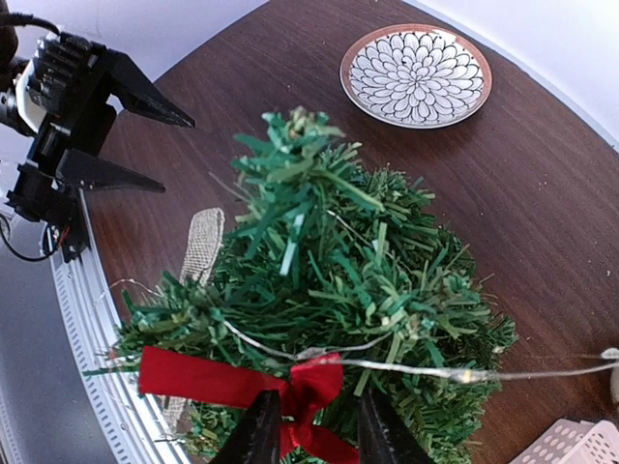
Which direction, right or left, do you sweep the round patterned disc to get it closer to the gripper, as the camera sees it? left
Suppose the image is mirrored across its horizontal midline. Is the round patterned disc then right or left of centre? right
